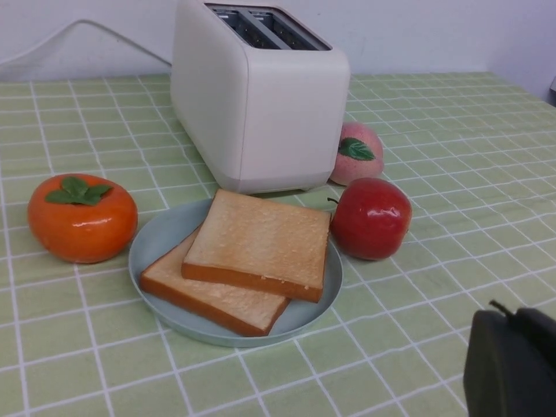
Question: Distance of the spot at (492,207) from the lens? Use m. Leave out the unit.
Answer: 0.669

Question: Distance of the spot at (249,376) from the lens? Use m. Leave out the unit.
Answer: 0.389

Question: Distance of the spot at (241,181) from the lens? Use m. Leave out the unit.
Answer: 0.536

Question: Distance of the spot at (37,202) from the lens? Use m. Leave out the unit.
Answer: 0.431

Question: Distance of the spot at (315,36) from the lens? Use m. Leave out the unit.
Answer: 0.563

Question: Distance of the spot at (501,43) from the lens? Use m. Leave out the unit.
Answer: 1.165

